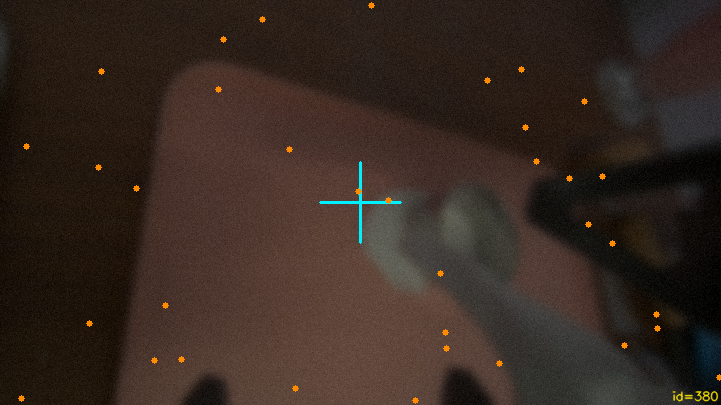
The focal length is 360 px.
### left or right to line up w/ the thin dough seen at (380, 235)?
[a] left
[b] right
b

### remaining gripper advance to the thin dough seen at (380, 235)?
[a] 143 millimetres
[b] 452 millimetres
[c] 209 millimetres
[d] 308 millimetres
a

